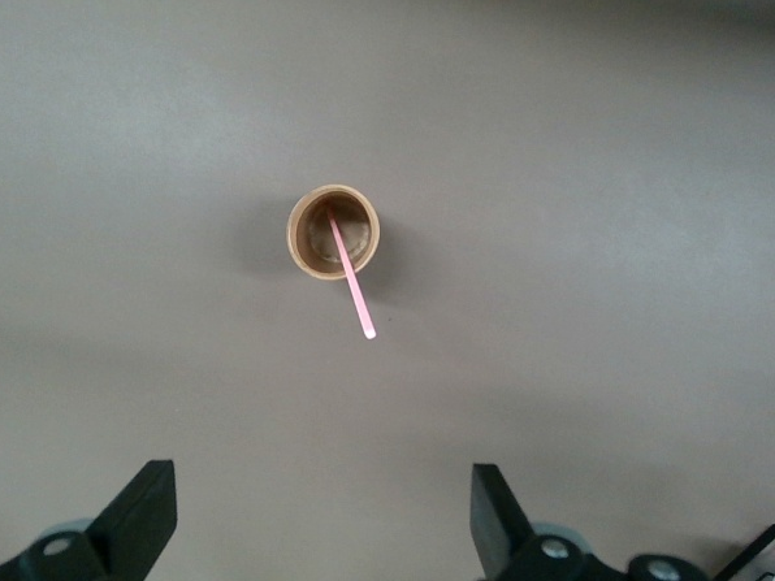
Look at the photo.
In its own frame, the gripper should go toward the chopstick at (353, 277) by 0.2 in right and 1.6 in up.
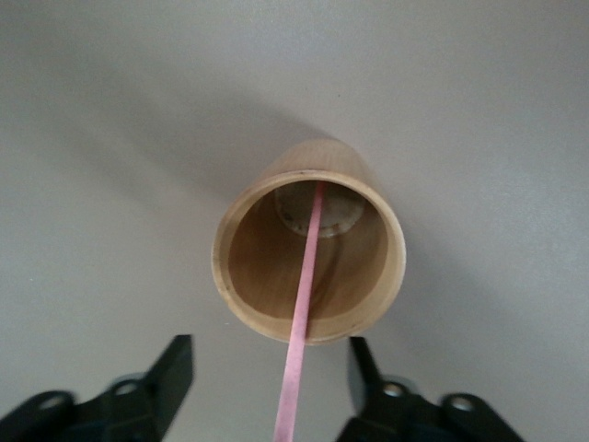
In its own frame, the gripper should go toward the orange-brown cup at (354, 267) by 1.7 in right and 1.2 in up.
